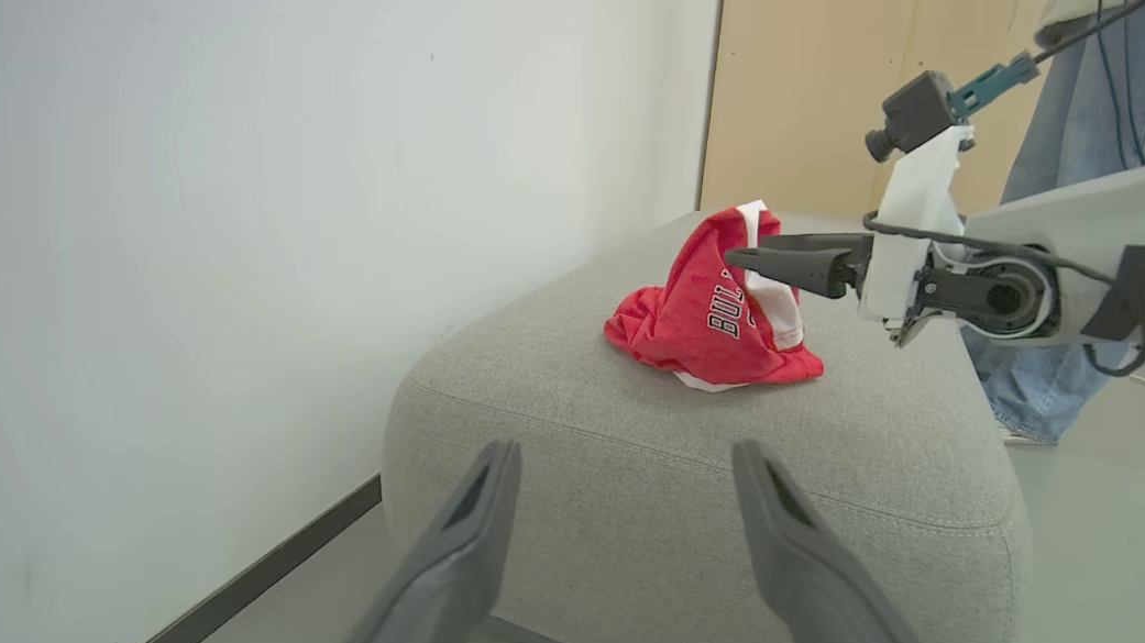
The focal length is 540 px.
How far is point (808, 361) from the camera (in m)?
0.45
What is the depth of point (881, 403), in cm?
43.0
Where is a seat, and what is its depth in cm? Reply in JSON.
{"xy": [704, 472], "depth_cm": 39.4}
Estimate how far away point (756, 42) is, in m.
1.66
